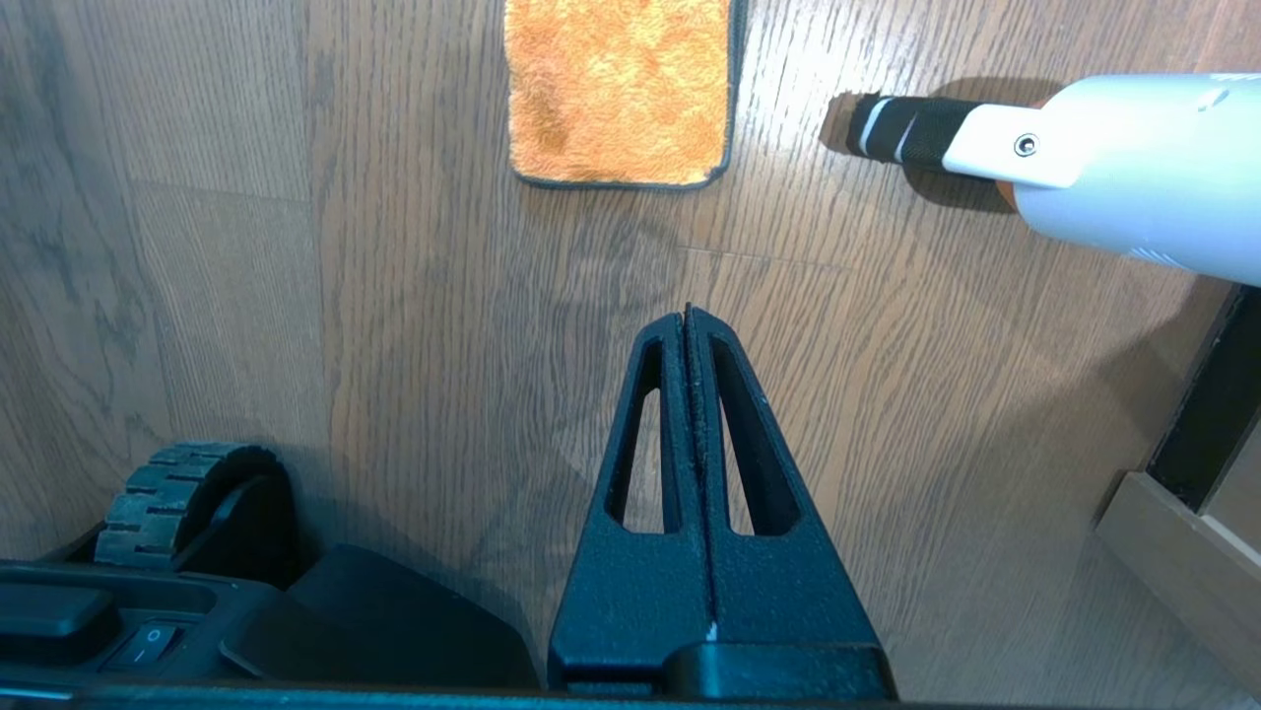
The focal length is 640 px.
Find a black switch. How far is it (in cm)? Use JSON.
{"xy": [151, 629], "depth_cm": 33.5}
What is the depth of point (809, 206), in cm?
41.8
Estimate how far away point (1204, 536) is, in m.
0.41
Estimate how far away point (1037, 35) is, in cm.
37.8
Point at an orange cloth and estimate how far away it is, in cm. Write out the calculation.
Position in the image: (619, 100)
Edge pixels: (510, 92), (727, 92)
Apparent size = 727 - 510 = 217 px
True size ≈ 13.4 cm
Distance from the camera = focal length * true size / apparent size = 640 * 13.4 / 217 = 39.5 cm
